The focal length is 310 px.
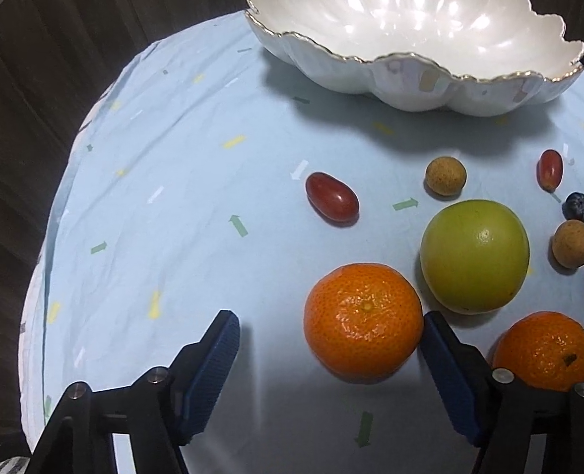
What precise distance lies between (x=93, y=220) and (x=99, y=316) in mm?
75

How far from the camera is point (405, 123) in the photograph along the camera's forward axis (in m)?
0.184

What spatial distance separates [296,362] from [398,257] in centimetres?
7.0

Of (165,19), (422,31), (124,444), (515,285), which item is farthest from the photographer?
(165,19)

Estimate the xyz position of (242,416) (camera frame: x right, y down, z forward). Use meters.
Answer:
(-0.024, 0.079, 0.117)

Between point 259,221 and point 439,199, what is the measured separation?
0.100 meters

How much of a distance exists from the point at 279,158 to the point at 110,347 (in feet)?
0.498

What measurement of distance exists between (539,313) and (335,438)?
10.1cm

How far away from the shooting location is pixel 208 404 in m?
0.082

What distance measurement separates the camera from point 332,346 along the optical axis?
0.101 metres

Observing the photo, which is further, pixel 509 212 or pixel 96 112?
pixel 96 112

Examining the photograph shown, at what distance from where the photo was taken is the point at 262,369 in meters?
0.127

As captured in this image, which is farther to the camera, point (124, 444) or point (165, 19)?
point (165, 19)

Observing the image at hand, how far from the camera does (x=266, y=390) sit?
0.122m

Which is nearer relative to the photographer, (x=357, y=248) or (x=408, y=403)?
(x=408, y=403)

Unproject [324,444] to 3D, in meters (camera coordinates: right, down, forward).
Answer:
(0.011, 0.087, 0.106)

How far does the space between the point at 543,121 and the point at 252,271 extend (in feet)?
0.790

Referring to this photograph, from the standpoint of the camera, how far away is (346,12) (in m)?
0.259

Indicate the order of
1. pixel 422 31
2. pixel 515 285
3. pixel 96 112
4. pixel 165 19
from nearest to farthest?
pixel 515 285 → pixel 422 31 → pixel 96 112 → pixel 165 19

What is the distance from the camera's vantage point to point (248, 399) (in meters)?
0.121

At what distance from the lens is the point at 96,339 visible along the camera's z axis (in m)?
0.145

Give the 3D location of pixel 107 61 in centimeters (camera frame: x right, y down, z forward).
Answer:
(-40.7, -36.7, 48.5)

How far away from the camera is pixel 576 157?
5.71 inches
